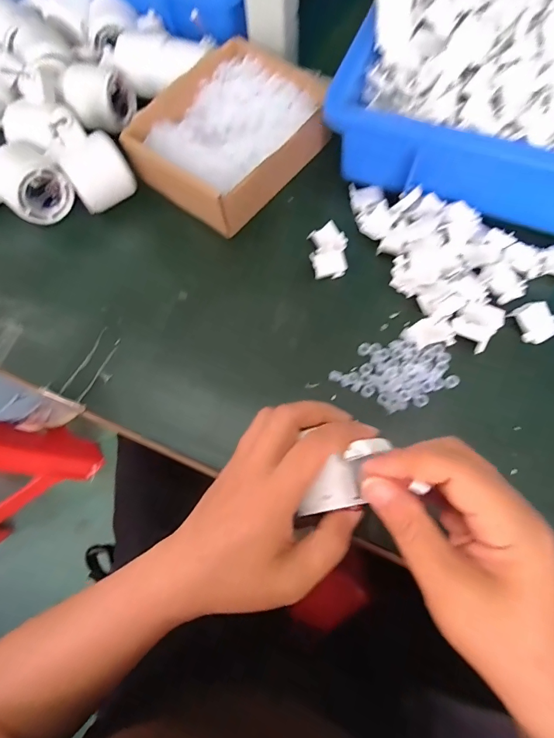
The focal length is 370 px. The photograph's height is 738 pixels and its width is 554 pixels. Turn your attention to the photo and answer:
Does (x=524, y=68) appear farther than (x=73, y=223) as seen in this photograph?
No

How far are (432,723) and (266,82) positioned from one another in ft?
2.08

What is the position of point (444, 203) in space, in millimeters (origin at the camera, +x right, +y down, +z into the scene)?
(152, -150, 337)

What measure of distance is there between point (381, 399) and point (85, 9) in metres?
0.54

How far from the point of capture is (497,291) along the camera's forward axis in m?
0.32

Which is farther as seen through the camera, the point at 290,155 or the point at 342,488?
the point at 290,155

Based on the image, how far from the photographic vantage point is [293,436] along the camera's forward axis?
235mm

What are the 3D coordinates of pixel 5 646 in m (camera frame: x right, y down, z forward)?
(-0.198, 0.203, 0.272)

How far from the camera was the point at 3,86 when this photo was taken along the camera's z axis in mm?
397

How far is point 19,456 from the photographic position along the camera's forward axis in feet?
2.86

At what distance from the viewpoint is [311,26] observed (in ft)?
1.67

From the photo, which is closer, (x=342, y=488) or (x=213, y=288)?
(x=342, y=488)

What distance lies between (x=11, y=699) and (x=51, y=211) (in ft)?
1.31

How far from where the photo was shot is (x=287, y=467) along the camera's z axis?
21.8 cm

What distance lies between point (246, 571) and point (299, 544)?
34 mm

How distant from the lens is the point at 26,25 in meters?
0.42

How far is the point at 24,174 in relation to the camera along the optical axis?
337mm

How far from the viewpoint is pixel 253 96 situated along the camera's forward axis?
37.8 centimetres

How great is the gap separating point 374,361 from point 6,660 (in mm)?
351

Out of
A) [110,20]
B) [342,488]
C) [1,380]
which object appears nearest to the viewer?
[342,488]

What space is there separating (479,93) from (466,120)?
0.03 m

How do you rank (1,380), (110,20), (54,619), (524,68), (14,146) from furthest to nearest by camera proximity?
(1,380)
(110,20)
(14,146)
(524,68)
(54,619)

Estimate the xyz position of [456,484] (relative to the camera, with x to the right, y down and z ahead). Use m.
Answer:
(0.084, 0.054, 0.175)
